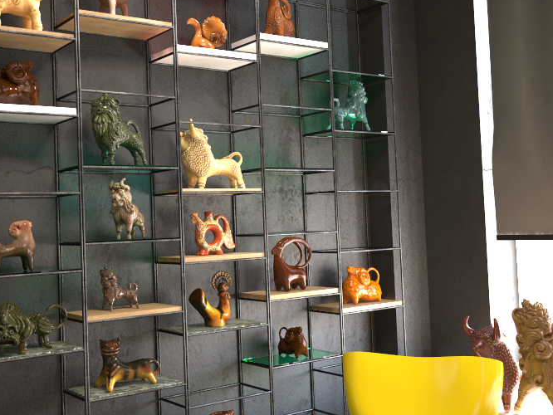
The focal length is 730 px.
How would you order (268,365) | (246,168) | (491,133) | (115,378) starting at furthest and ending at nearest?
(491,133)
(246,168)
(268,365)
(115,378)

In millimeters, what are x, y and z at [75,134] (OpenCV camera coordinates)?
(-946, -343, 3407)

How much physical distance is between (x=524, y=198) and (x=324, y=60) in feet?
4.55

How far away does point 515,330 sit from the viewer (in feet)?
14.5

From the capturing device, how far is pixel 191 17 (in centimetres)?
384

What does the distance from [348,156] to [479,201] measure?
31.6 inches

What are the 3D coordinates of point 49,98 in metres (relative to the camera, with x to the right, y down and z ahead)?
(-1.05, -0.51, 3.33)

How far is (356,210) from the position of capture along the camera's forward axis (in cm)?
453

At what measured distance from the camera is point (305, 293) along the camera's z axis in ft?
12.8

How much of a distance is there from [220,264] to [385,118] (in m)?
1.40

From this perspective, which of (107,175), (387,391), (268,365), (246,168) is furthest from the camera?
(246,168)

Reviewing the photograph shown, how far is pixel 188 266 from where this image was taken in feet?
12.4

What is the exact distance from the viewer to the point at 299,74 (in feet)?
14.0

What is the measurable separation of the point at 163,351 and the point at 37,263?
2.62 ft

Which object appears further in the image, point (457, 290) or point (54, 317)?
point (457, 290)

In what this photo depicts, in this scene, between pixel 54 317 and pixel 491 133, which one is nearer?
pixel 54 317

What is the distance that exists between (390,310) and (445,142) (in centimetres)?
106

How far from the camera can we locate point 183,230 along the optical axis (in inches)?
135

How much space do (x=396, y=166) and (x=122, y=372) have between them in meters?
2.02

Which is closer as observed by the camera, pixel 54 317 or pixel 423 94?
pixel 54 317

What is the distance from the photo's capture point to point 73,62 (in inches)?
134

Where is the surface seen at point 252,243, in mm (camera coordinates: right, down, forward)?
(-131, 197, 4028)

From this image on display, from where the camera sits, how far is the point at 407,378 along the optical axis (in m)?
3.09
